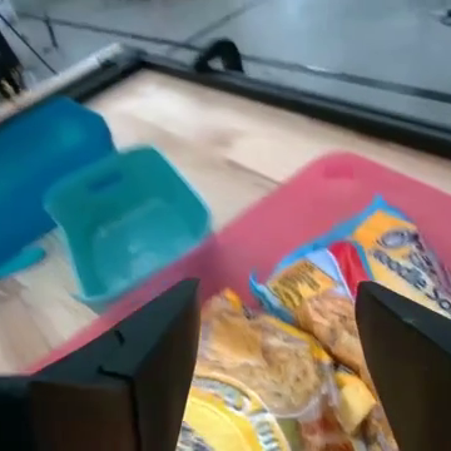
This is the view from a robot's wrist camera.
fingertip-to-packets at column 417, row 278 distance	12.6cm
